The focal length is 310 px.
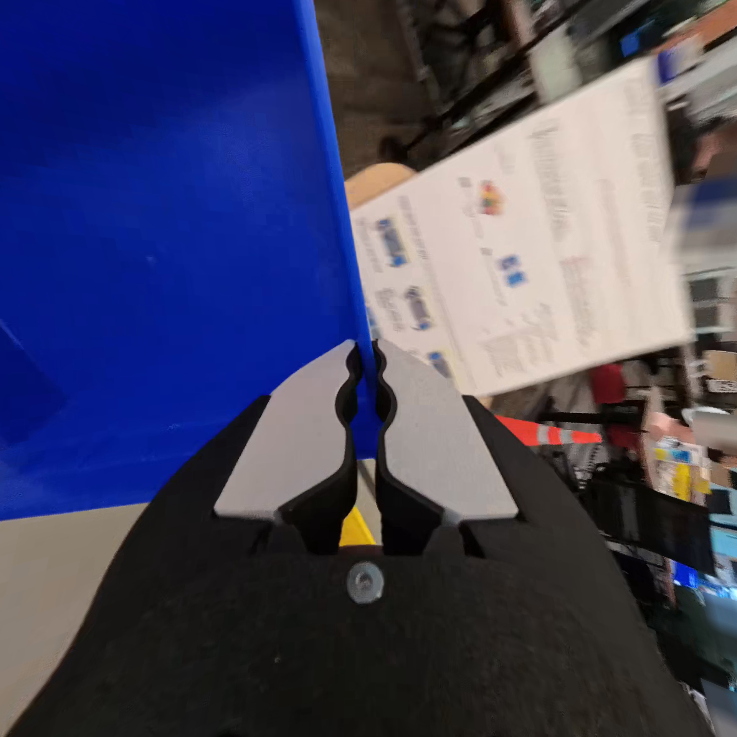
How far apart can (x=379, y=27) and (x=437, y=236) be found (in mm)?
2377

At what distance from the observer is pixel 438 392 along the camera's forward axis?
96 millimetres

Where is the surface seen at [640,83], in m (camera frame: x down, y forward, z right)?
(-0.268, 0.290, 0.255)

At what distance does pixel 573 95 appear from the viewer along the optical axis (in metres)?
0.300

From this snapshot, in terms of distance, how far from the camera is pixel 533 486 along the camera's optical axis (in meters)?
0.069

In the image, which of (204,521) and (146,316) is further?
(146,316)

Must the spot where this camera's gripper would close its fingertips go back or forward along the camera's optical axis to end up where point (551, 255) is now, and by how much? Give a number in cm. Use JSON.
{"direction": "forward", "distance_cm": 20.6}

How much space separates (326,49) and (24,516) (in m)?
2.193

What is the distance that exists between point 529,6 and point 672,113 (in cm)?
87.1

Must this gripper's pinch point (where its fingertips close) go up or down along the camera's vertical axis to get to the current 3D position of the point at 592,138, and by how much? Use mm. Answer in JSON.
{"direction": "up", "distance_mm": 220}

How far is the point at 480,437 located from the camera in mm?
81

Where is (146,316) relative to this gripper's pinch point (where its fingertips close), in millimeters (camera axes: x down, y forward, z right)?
(-25, 61, -146)

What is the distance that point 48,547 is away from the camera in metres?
0.359

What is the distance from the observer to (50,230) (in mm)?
180

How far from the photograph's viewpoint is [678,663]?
7.582 feet

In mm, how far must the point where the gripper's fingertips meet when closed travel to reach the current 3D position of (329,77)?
2042

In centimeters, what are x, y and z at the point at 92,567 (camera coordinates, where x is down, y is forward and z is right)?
(24.5, 38.2, -34.1)

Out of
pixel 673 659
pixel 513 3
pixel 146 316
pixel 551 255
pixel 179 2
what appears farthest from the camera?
pixel 673 659

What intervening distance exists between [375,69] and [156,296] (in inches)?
91.16

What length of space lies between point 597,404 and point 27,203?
188.44 inches

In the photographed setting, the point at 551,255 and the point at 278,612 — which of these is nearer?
the point at 278,612

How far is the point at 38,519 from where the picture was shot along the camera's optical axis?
35.6 centimetres

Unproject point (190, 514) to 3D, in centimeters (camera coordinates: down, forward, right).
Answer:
(2.9, 6.2, -3.6)

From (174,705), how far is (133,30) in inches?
8.88

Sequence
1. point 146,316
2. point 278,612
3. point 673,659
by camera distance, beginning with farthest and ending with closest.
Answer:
point 673,659
point 146,316
point 278,612

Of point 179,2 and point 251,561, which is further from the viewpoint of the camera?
point 179,2

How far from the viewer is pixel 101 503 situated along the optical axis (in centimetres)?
17.1
